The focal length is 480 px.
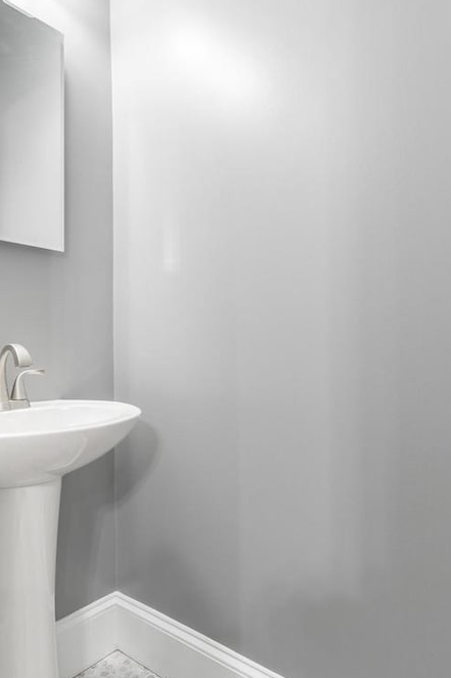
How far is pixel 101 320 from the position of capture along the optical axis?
146 cm

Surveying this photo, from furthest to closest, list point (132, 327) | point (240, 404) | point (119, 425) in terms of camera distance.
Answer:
point (132, 327) → point (240, 404) → point (119, 425)

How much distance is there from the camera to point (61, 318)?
53.2 inches

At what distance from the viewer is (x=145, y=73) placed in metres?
1.42

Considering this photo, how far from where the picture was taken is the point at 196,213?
1280 mm

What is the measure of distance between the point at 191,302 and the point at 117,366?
1.19 ft

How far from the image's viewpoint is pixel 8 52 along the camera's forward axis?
1.22 metres

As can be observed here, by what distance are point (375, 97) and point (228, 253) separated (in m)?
0.45

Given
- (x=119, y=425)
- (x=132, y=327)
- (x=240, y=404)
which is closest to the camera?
(x=119, y=425)

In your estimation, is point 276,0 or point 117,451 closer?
point 276,0

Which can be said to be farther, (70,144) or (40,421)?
(70,144)

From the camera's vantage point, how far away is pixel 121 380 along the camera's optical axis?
4.84 ft

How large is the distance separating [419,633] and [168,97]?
1.41m

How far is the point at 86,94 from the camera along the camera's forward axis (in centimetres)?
144

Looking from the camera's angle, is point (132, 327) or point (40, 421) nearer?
point (40, 421)

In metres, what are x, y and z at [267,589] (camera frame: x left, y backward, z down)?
(-0.10, -1.13, 0.60)

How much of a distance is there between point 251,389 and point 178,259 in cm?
42

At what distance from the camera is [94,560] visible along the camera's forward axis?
1.42 metres

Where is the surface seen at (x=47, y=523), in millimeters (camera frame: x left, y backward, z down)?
(389, -1030, 404)

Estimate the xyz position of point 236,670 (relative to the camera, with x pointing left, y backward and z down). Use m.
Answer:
(-0.03, -1.17, 0.82)

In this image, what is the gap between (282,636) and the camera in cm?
110

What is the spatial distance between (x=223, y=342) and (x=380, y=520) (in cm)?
54

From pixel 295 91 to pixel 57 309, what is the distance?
32.1 inches
